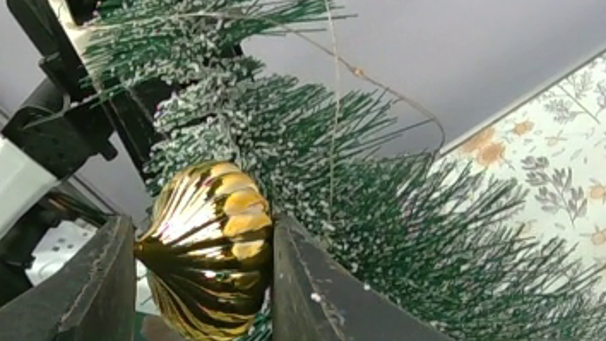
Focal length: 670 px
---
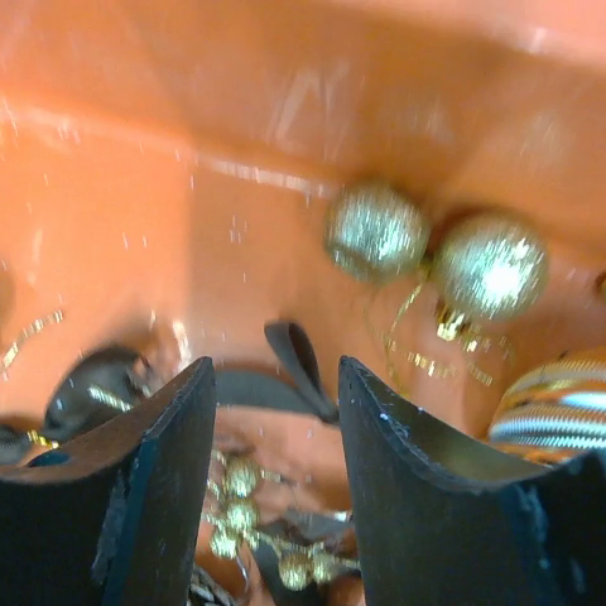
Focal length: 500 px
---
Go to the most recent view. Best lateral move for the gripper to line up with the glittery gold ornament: right.
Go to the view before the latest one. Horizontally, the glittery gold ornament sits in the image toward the left.
